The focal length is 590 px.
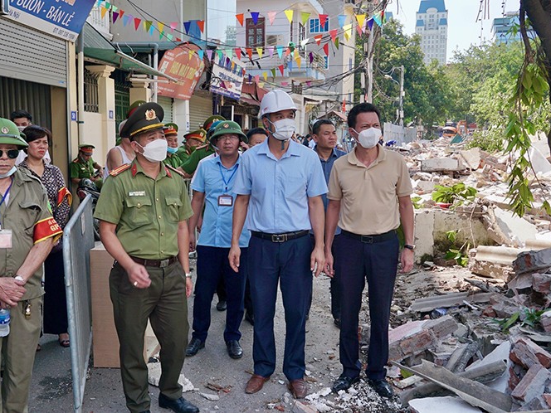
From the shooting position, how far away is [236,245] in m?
4.27

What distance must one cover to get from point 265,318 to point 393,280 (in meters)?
0.97

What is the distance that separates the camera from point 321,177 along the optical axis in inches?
169

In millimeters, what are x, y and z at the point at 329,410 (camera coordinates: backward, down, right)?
(-4078, 1418, 371)

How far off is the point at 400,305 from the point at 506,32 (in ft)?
11.1

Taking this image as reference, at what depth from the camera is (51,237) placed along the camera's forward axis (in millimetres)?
3319

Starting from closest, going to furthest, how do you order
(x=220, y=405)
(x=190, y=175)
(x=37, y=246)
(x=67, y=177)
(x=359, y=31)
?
(x=37, y=246)
(x=220, y=405)
(x=190, y=175)
(x=67, y=177)
(x=359, y=31)

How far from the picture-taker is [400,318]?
621 cm

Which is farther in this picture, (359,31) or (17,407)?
(359,31)

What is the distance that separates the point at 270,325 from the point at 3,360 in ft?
5.98

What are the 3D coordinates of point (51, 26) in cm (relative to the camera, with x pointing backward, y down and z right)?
(-838, -258, -321)

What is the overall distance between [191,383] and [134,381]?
2.52 feet

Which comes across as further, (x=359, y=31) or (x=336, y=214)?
(x=359, y=31)

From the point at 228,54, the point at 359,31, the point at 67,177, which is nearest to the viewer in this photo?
the point at 67,177

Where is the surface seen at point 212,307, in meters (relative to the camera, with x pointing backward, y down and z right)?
(-6.33, 1.09, -0.68)

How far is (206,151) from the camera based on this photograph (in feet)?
21.4

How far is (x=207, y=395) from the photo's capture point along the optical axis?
166 inches

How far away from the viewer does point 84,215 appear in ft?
13.3

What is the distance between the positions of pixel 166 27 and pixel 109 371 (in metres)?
14.0

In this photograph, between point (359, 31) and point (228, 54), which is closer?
point (359, 31)

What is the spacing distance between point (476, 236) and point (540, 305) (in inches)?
131

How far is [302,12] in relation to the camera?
1248 inches

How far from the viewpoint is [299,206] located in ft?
13.9
